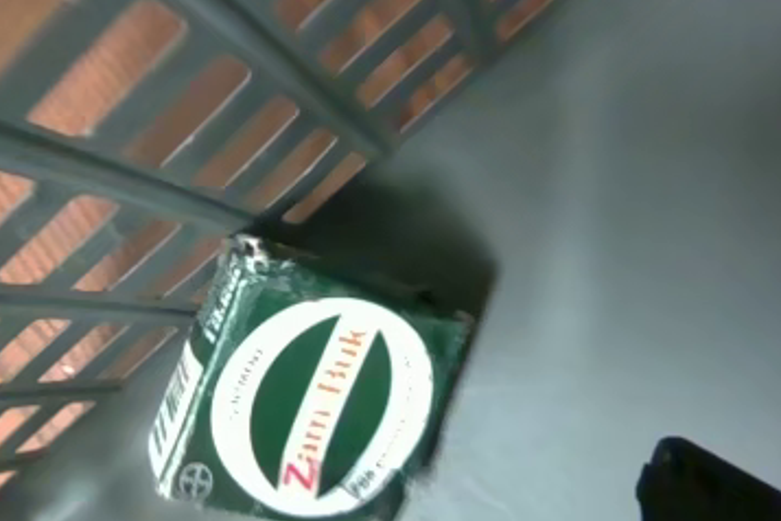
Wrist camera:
(1) Distance, the green packet at column 298, row 423 to the barcode label at column 180, row 392?
Solution: 29 mm
(2) distance from camera to the green packet at column 298, row 423?
Solution: 170 mm
(3) Give your best guess for how wide the green packet at column 298, row 423 is.
Solution: 68 mm
(4) In this picture, how far from the camera is the barcode label at column 180, row 392?
Solution: 170 mm
